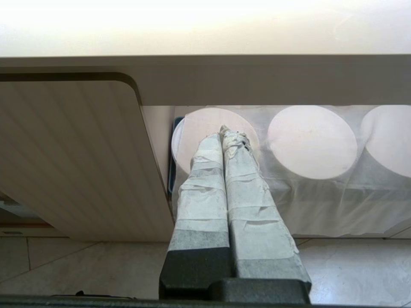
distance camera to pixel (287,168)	0.725 m
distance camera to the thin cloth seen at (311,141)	0.763 m
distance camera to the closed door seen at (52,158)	0.513 m
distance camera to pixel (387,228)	0.940 m
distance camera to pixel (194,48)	0.327 m
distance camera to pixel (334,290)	0.999 m
